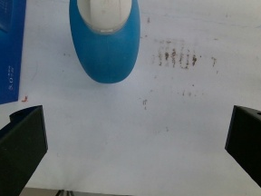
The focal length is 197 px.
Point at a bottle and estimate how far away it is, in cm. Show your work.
Location: (105, 43)
Edges: (73, 41), (139, 41)
Apparent span = 139 - 73 = 66 px
Real span ≈ 4.8 cm
Distance from the camera = focal length * real span / apparent span = 197 * 4.8 / 66 = 14.3 cm
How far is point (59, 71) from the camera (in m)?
0.304
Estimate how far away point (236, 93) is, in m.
0.327
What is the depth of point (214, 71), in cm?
31.9
